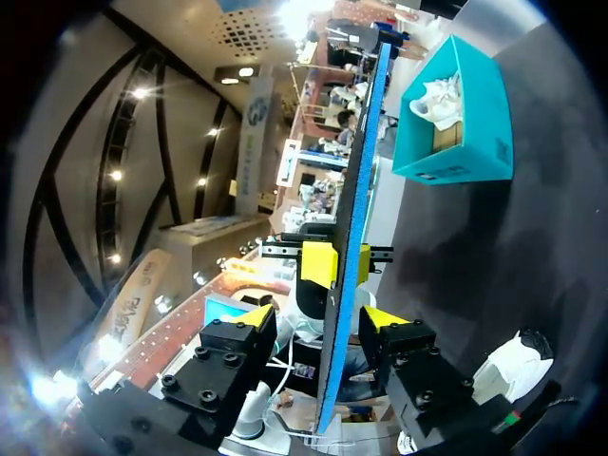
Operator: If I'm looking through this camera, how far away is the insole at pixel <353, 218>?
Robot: It's 7.6 cm away.
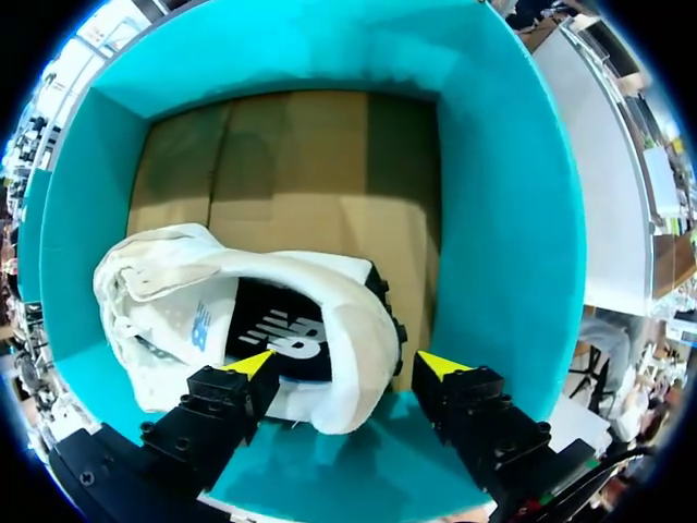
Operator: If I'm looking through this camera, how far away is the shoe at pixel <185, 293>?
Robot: It's 10.8 cm away.
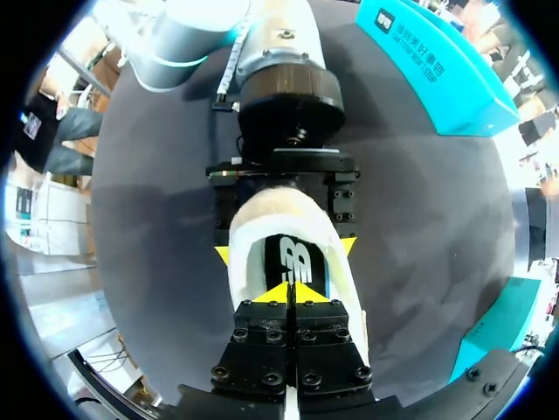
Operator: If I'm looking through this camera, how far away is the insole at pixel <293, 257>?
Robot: It's 15.3 cm away.
